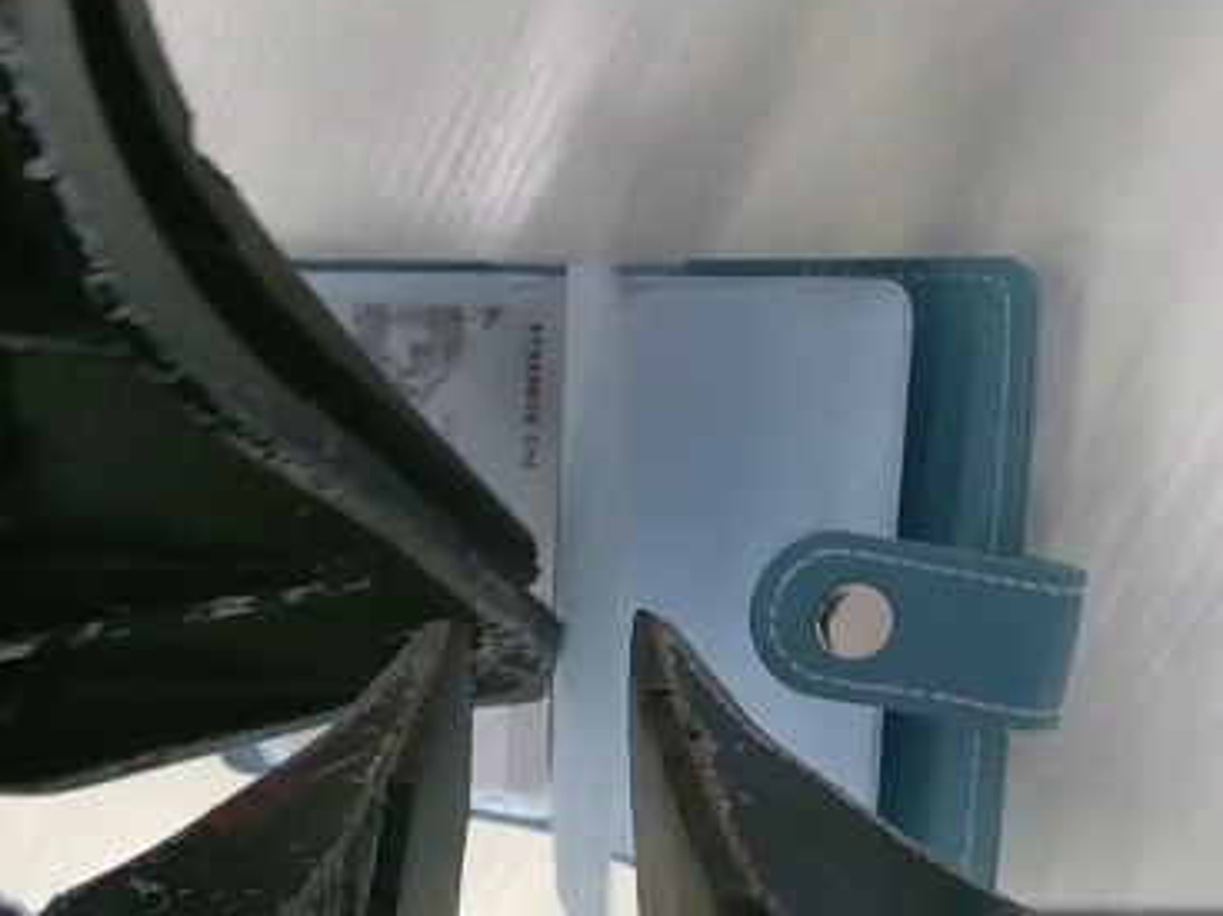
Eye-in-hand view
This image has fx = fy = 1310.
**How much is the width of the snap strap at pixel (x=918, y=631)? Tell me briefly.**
Looks like 2.2 cm.

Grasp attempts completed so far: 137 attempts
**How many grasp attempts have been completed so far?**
So far, 137 grasp attempts have been completed.

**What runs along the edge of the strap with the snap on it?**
A line of pale stitching runs along its edge.

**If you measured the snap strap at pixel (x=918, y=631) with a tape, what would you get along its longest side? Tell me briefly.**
Estimated 4.4 cm.

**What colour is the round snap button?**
The snap button is a pale pinkish silver.

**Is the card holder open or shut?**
The card holder is lying open.

